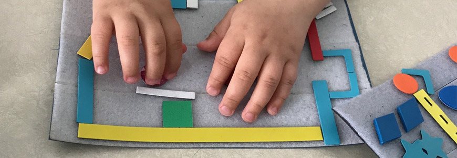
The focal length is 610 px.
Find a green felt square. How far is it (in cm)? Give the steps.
Location: (177, 114)
Edge pixels: (162, 111), (191, 117)
Apparent size = sqrt((191 - 162)**2 + (117 - 111)**2) = 30 px
True size ~ 2.4 cm
Distance from the camera = focal length * true size / apparent size = 610 * 2.4 / 30 = 48.8 cm
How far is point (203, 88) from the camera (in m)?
0.51
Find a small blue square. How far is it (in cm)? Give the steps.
Location: (409, 114)
Edge pixels: (408, 100), (411, 129)
Apparent size = sqrt((411 - 408)**2 + (129 - 100)**2) = 29 px
True size ~ 2.4 cm
Distance from the camera = focal length * true size / apparent size = 610 * 2.4 / 29 = 50.5 cm
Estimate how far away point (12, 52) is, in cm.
49.7
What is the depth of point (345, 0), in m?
0.58
